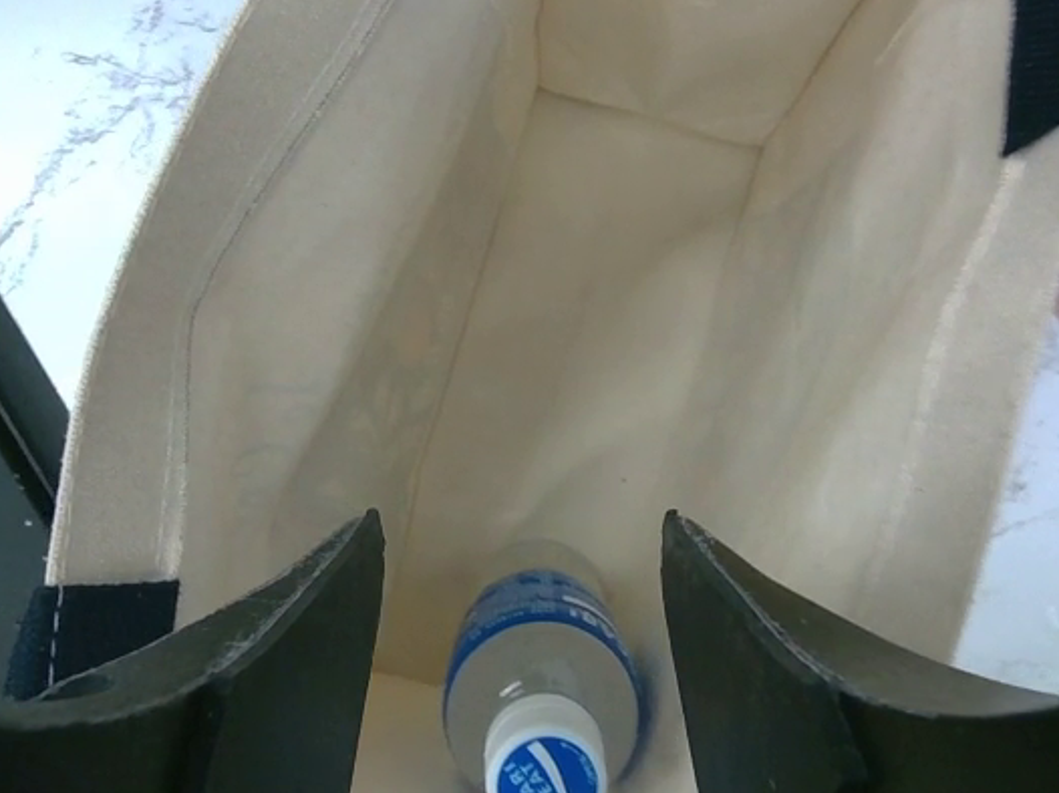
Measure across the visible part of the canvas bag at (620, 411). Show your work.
Real span ≈ 17.4 cm
Edge pixels: (122, 269), (989, 517)
Apparent span = sqrt((989 - 122)^2 + (517 - 269)^2) = 902 px
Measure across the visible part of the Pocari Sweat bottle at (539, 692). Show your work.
Real span ≈ 5.9 cm
Edge pixels: (446, 733), (629, 655)
Apparent span = sqrt((629 - 446)^2 + (733 - 655)^2) = 199 px
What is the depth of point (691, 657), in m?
0.12
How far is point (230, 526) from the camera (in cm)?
20.7
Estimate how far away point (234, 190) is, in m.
0.17
